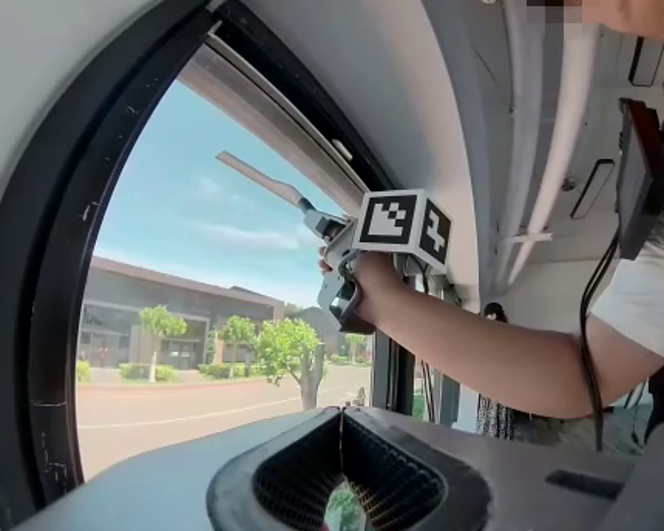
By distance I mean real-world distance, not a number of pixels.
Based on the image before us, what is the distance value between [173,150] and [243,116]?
191mm

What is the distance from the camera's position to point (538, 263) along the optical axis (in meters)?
3.159

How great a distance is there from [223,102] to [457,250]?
1.515 m

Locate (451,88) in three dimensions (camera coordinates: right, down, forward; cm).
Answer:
(29.7, -46.1, 49.2)

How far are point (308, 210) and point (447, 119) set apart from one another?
0.556m

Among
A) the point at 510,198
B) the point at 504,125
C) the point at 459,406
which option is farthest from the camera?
the point at 459,406

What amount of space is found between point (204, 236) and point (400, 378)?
722 millimetres

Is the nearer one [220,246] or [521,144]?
[220,246]

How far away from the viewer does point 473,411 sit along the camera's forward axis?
2.383m

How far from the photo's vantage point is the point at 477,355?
0.214 metres

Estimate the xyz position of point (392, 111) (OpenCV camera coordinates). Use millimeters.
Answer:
(168, -441, 602)

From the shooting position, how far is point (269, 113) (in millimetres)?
509

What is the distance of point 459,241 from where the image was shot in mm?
1336

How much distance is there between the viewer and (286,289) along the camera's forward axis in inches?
21.28

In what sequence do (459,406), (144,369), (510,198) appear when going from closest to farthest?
(144,369), (510,198), (459,406)

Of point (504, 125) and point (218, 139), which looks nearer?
point (218, 139)

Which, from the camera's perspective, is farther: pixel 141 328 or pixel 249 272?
pixel 249 272

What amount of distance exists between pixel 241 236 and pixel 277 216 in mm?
113

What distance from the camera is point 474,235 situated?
1230 mm

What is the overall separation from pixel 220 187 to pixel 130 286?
0.240 meters

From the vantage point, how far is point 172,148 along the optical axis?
0.340m

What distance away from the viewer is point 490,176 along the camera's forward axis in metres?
1.126

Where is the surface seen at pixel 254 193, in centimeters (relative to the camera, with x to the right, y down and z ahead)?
(-16.8, -15.7, 49.0)
